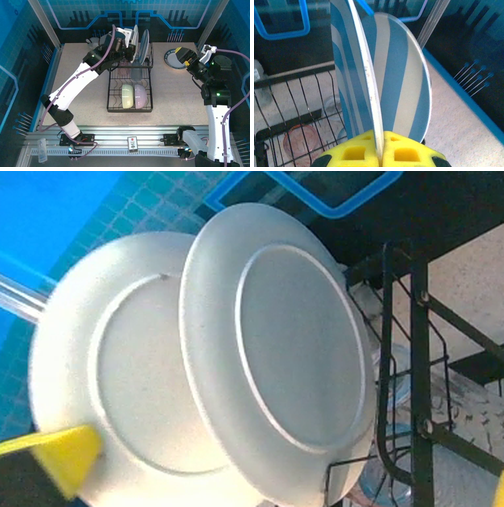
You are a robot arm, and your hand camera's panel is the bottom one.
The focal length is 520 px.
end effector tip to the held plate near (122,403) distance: 21.8 cm.
